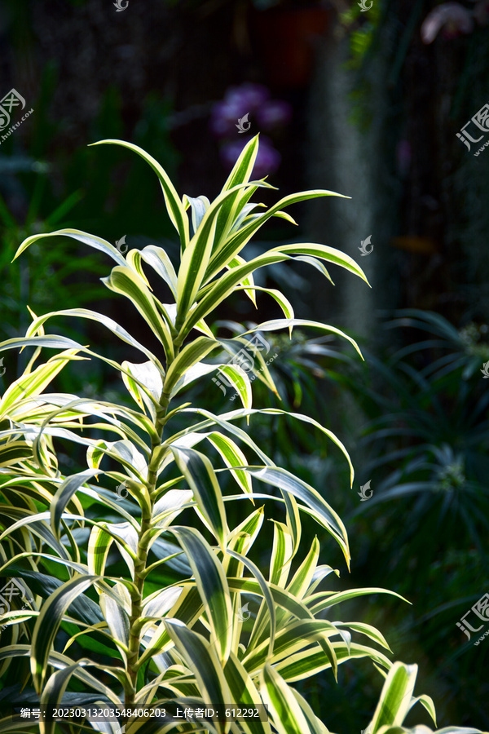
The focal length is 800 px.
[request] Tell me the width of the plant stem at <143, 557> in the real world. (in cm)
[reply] 1.0 centimetres
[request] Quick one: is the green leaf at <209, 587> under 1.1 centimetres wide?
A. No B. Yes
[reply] A
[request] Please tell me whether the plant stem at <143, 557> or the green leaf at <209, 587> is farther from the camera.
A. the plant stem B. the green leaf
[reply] A
